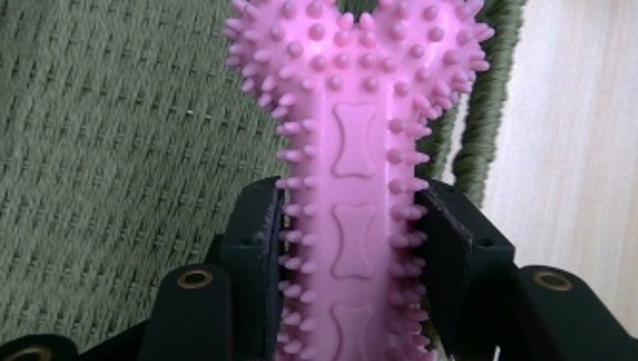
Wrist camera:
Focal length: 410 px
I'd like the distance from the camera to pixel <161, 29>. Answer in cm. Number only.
24.2
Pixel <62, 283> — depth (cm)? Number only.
22.9
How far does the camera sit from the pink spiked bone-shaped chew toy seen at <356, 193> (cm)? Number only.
7.2
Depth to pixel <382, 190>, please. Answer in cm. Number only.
7.3
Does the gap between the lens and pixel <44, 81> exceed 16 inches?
nope
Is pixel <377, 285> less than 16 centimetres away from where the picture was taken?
yep
